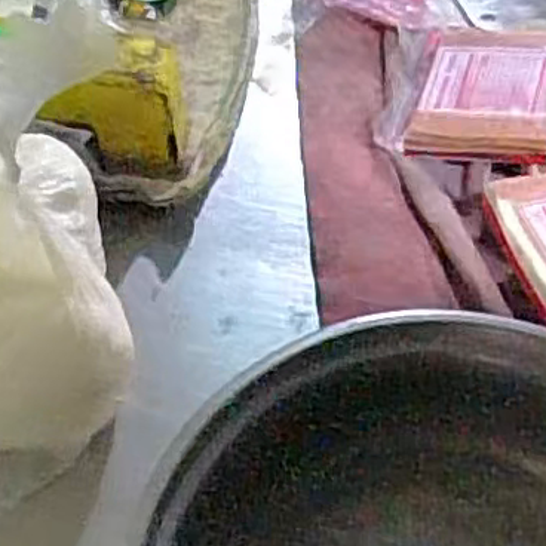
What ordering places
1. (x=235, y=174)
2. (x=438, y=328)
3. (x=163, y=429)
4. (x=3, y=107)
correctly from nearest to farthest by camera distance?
1. (x=3, y=107)
2. (x=438, y=328)
3. (x=163, y=429)
4. (x=235, y=174)

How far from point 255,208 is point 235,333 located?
3.79 inches

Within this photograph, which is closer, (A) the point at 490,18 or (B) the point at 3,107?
(B) the point at 3,107

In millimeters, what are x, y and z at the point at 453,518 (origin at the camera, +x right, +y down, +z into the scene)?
(84, 115, 435)

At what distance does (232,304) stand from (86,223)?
0.107m

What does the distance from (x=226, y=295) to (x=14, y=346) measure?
0.508 ft

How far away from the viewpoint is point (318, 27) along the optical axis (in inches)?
26.27

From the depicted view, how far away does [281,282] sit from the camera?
1.753 feet

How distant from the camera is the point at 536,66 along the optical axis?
600mm

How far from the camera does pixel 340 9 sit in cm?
67.7

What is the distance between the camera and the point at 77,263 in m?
0.416

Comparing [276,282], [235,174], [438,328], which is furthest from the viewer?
[235,174]

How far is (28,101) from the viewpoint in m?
0.378

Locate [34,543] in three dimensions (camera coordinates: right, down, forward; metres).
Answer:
(-0.114, 0.128, 0.426)

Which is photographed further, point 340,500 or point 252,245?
point 252,245

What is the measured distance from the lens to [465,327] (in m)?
0.418

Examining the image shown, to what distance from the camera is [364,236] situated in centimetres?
56.4

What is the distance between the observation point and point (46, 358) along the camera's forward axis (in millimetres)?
404

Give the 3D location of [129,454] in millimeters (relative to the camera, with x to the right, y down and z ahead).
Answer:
(-73, 91, 452)

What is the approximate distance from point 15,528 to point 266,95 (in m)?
0.339

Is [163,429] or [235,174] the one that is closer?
[163,429]

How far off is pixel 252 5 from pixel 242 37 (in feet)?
0.125

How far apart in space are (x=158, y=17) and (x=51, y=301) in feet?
1.044
